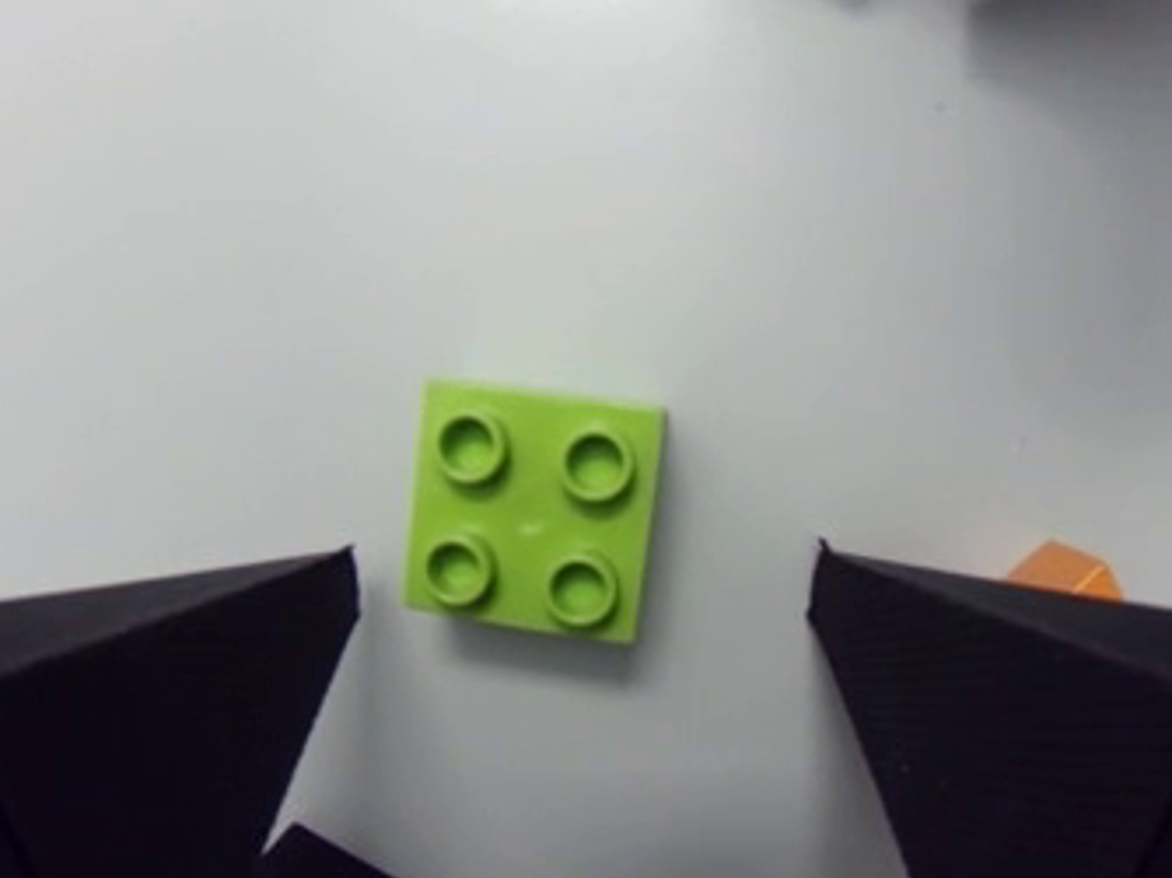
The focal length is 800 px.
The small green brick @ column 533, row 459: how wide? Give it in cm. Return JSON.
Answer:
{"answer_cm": 3.1}
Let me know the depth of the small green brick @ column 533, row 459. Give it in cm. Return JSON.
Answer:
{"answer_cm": 10.0}
